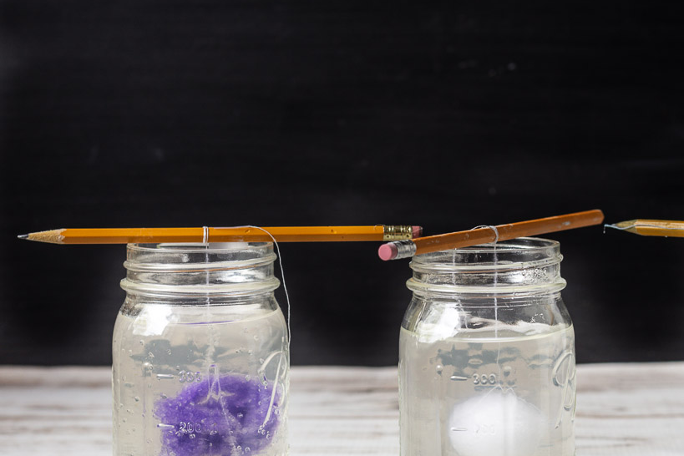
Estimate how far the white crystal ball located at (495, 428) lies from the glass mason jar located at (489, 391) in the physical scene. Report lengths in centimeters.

~1.6 cm

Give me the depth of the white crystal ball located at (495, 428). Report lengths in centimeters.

~64.5 cm

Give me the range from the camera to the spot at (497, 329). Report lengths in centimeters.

~64.6 cm

